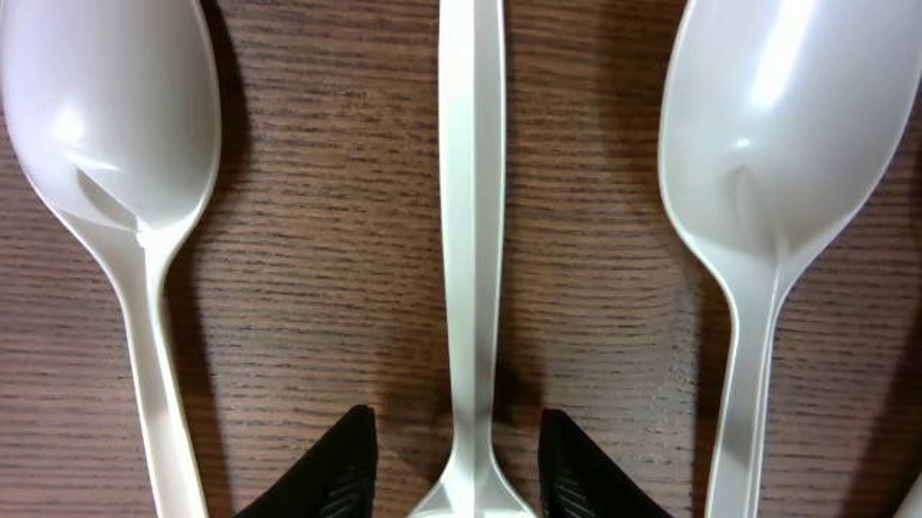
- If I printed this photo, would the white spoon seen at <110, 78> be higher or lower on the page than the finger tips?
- Higher.
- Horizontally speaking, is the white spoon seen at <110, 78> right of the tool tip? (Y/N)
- N.
